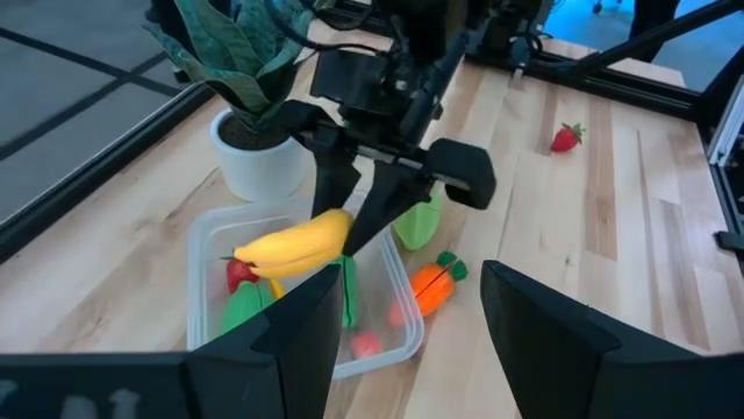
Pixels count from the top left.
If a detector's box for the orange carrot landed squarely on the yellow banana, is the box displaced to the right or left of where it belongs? left
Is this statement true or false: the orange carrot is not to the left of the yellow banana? true
